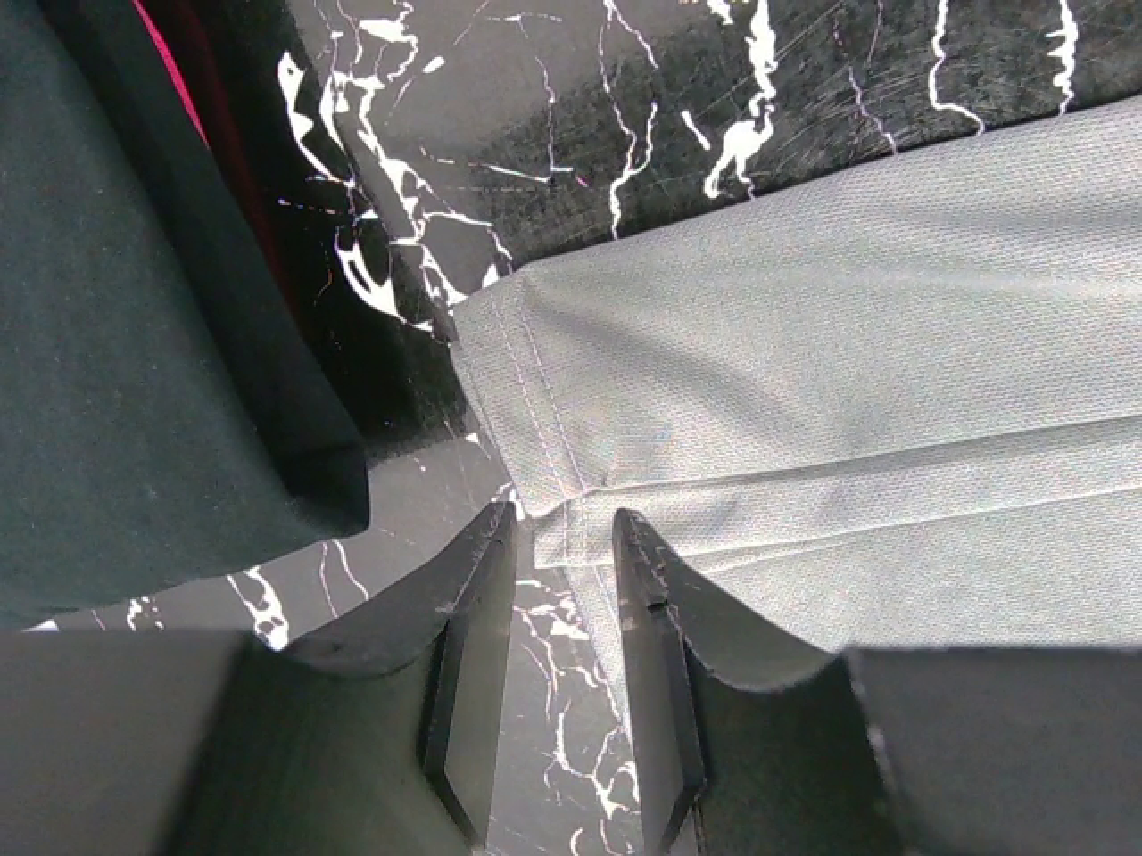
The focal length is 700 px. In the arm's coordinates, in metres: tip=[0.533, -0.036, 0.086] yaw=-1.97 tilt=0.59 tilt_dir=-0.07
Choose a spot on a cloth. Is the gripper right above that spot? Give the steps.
Cloth: at (859, 382)
Where the gripper would land: (603, 451)
Offset right in the picture ≈ 0.068 m
Offset up in the picture ≈ 0.021 m
Picture right, in the arm's axes = (cos(yaw), sin(yaw)) = (cos(-1.97), sin(-1.97)) = (-0.389, -0.921)
Picture up, in the arm's axes = (-sin(yaw), cos(yaw)) = (0.921, -0.389)
Move = offset right × picture right + offset up × picture up = 0.068 × (-0.389, -0.921) + 0.021 × (0.921, -0.389) = (-0.007, -0.071) m
Goal = tip + move = (0.533, -0.036) + (-0.007, -0.071) = (0.526, -0.107) m
Length of the move = √((-0.007)² + (-0.071)²) = 0.071 m
Lined up (within 0.02 m)? 0.071 ≥ 0.02, so no
